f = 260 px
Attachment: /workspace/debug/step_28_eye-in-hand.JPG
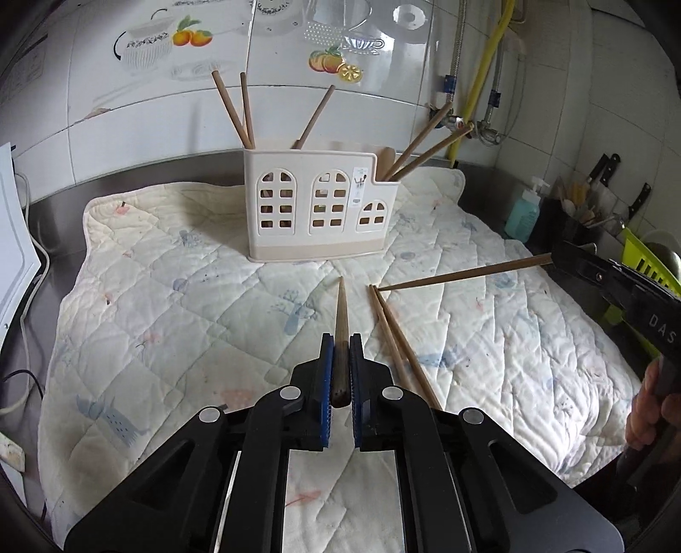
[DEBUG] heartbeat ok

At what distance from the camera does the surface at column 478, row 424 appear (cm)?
6.0 centimeters
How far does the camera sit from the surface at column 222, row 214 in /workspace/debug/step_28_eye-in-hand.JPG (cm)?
38.9 centimeters
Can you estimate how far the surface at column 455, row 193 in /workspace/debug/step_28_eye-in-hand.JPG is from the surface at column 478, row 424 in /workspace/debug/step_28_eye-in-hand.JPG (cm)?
61.1 centimeters
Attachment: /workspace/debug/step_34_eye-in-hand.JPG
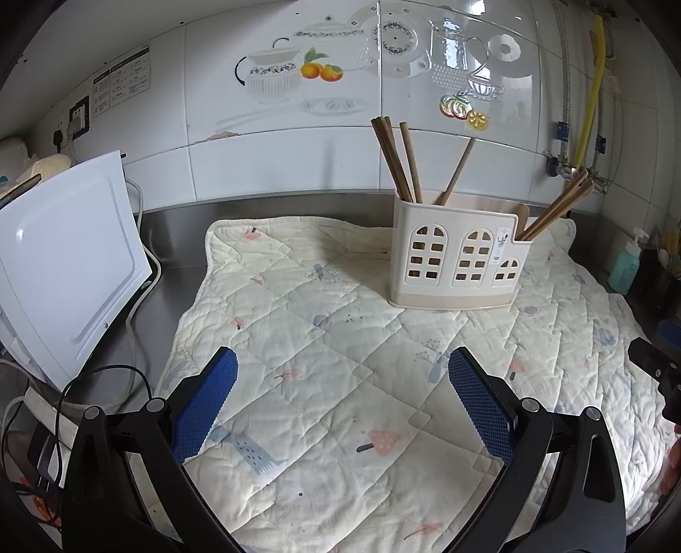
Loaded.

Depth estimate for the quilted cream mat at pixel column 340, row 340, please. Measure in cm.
29.3 centimeters
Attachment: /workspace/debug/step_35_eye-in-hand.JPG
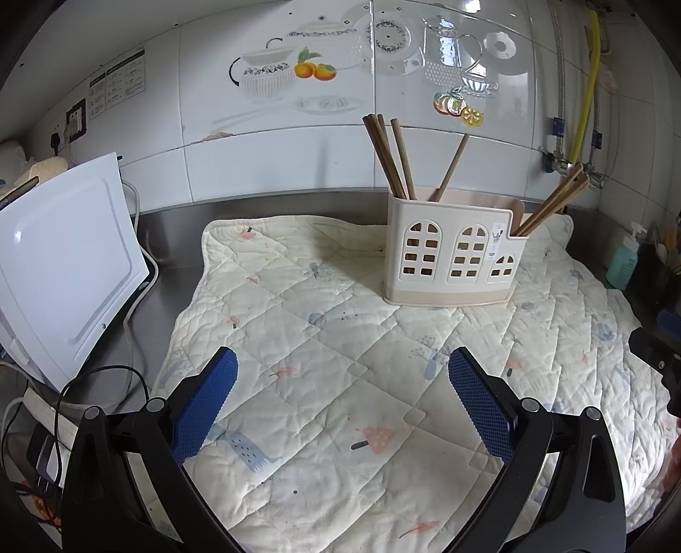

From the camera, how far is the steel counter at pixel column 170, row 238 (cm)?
43.0 centimeters
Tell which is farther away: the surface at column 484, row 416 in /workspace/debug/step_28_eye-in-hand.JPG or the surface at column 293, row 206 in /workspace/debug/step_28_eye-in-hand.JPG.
the surface at column 293, row 206 in /workspace/debug/step_28_eye-in-hand.JPG
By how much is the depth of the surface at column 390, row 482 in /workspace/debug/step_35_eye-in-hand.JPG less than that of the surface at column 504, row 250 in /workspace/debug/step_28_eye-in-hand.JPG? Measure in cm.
28.5 centimeters
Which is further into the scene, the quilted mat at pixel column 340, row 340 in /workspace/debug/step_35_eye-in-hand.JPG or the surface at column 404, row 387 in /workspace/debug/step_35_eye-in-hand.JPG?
the quilted mat at pixel column 340, row 340 in /workspace/debug/step_35_eye-in-hand.JPG
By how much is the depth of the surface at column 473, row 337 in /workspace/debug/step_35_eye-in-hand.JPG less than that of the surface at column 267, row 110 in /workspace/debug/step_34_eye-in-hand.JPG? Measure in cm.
6.3 centimeters
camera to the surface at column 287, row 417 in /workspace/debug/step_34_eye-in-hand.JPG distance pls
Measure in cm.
20.9 centimeters
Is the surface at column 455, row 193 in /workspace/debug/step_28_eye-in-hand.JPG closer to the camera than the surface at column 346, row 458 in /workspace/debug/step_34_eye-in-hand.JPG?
no
